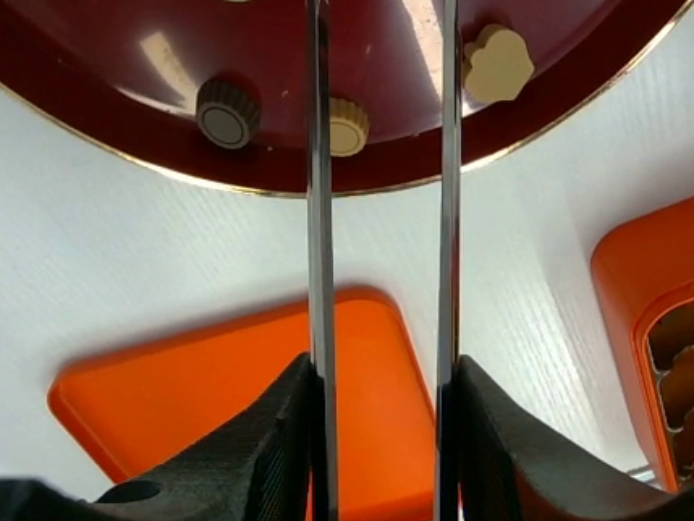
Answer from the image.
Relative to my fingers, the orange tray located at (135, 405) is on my left.
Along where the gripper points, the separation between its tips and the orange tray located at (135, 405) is 8.7 cm.
